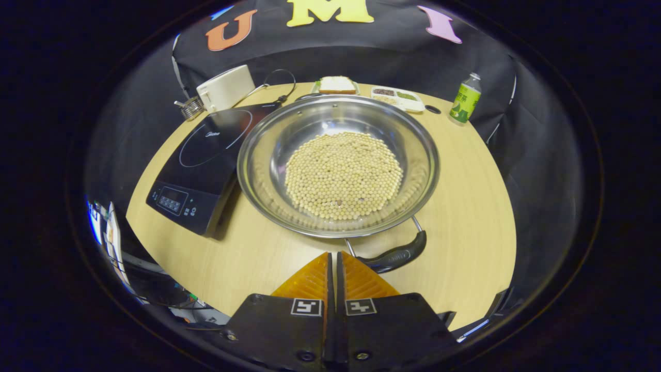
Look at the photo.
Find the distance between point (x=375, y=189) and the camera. around 9.2 inches
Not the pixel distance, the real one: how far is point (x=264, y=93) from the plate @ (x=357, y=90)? around 14.0 inches
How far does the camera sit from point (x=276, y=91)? around 19.5 inches
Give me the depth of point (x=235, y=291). around 6.6 inches
